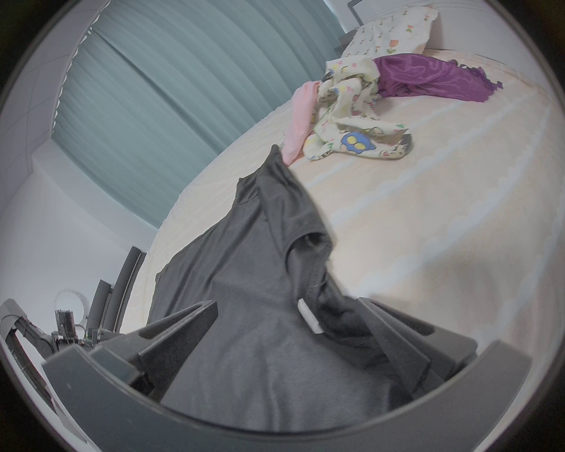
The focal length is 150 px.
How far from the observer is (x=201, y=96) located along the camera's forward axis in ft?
3.184

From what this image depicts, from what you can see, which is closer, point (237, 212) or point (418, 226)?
point (418, 226)

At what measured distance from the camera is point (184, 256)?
1.090 feet

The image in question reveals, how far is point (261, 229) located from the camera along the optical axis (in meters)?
0.204

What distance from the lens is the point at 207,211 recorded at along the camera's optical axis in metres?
0.415

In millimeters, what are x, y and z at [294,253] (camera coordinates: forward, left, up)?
(145, -12, -26)

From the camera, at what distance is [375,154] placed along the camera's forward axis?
0.525 feet

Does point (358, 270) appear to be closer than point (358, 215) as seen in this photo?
Yes

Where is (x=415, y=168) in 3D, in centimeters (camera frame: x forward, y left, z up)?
(12.7, -14.6, 6.3)

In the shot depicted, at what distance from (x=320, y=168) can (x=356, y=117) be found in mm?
93

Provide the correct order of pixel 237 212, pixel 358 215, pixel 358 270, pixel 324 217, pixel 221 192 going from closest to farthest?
pixel 358 270 → pixel 358 215 → pixel 324 217 → pixel 237 212 → pixel 221 192

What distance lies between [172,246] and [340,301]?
55.6 centimetres

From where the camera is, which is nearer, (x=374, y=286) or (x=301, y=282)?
(x=374, y=286)

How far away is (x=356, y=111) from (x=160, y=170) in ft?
6.569

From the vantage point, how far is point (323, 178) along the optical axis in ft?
0.665

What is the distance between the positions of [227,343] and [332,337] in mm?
119

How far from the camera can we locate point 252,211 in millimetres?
231

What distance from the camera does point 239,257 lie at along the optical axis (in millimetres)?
205

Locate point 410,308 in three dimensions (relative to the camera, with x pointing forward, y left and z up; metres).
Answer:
(0.078, -0.089, -0.057)

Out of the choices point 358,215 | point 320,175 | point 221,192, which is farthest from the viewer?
point 221,192

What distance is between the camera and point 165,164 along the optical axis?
4.496 ft

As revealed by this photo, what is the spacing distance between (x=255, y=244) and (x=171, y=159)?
180.2cm

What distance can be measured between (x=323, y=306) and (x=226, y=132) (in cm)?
158.3
